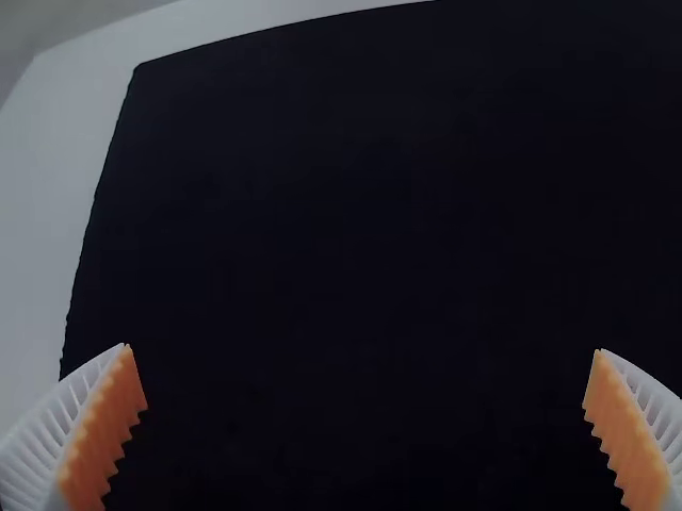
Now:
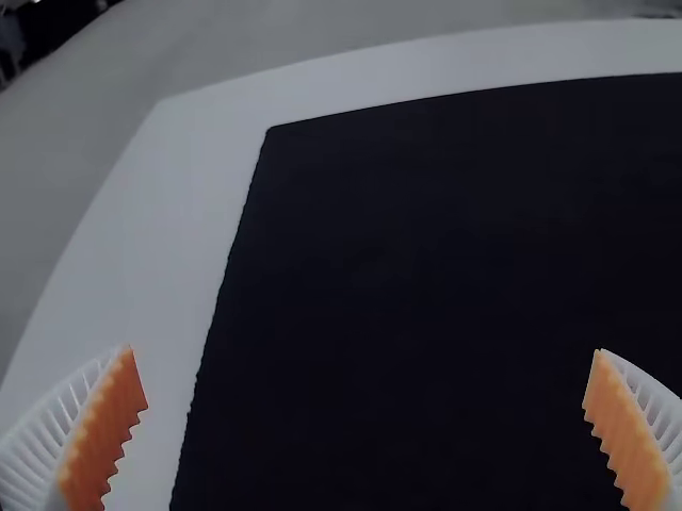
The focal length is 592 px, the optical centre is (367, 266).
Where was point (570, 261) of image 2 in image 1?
[448, 170]
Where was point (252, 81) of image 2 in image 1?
[123, 25]
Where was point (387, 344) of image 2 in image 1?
[255, 266]
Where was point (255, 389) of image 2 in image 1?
[123, 325]
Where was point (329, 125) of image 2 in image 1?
[196, 56]
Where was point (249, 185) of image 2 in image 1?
[116, 122]
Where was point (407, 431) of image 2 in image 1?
[282, 357]
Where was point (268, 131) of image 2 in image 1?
[136, 68]
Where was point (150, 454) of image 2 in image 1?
[28, 406]
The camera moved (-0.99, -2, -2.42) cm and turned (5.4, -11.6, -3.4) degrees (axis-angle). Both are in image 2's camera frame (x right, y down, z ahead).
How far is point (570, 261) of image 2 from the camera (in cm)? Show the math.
In image 1: (448, 170)
Lens distortion: too large to triangulate
Depth by eye ~ 41.5 cm
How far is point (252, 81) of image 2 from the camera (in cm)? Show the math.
In image 1: (123, 25)
Lens distortion: too large to triangulate
Depth by eye ~ 85.2 cm
